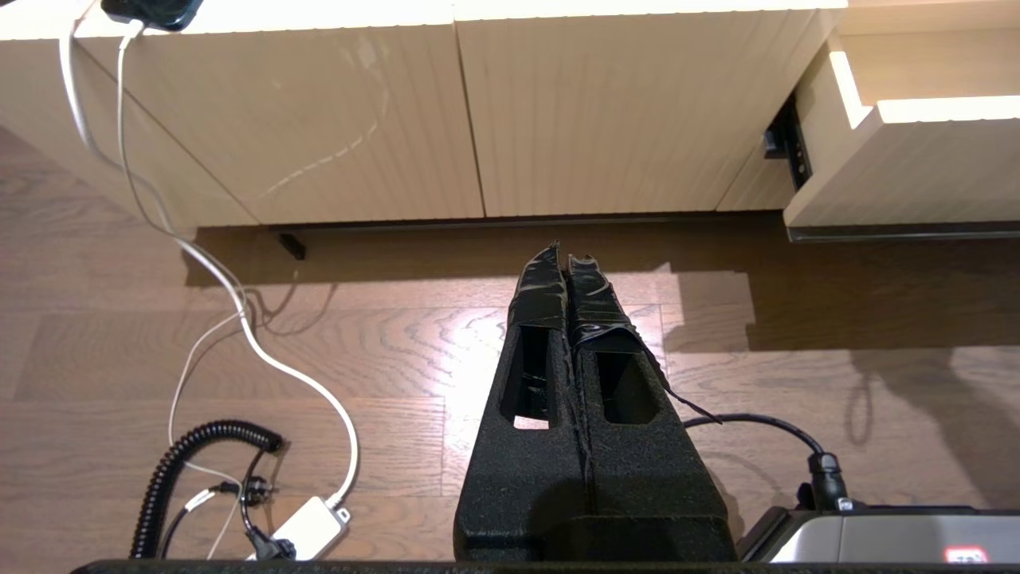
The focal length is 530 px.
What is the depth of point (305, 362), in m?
0.821
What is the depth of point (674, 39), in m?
0.439
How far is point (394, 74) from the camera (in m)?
0.470
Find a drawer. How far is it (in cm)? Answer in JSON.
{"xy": [933, 150], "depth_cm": 41.1}
